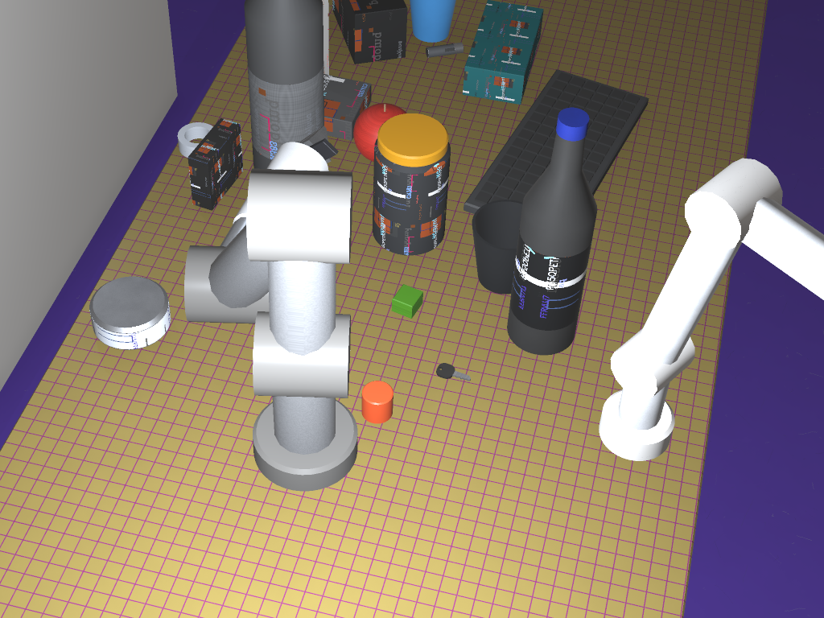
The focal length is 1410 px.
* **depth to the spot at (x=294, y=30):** 1.55 m
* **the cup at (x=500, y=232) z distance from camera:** 1.62 m
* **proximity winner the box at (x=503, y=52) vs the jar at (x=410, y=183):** The jar
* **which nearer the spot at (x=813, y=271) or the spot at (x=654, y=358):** The spot at (x=813, y=271)
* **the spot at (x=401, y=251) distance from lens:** 1.63 m
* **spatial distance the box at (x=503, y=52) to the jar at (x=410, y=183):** 0.37 m
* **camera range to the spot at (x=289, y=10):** 1.54 m
